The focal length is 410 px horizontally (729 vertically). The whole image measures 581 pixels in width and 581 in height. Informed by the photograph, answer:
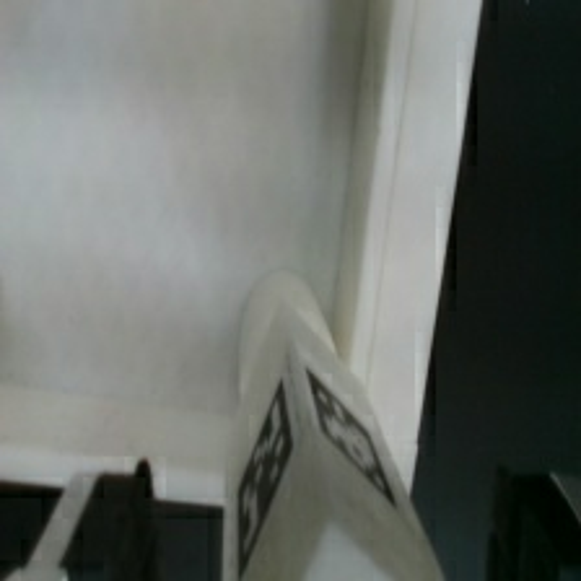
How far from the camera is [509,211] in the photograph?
16.6 cm

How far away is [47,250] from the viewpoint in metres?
0.140

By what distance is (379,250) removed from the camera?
131 mm

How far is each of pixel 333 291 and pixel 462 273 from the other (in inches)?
2.14

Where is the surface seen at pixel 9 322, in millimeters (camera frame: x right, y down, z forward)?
(-98, 7, 142)

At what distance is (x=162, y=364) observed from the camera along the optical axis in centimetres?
15.2

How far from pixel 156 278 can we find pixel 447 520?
138 mm

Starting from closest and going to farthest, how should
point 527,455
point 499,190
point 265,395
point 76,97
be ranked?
point 265,395
point 76,97
point 499,190
point 527,455

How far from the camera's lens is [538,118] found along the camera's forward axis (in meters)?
0.162

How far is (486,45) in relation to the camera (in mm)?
154

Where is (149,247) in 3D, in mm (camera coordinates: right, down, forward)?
(-51, -8, 145)

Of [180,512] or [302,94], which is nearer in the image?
[302,94]

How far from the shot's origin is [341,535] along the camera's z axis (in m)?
0.062

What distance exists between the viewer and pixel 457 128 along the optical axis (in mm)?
128

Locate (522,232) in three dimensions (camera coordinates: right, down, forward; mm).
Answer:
(94, -12, 169)

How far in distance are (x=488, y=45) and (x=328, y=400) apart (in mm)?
111

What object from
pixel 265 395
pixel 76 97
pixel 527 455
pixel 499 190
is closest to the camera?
pixel 265 395

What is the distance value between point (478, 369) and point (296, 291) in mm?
86

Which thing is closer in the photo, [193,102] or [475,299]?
[193,102]

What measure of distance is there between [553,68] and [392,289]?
0.291 ft

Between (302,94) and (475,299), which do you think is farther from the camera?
(475,299)

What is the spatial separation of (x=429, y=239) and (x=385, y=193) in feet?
0.058

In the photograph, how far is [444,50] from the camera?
12.4cm
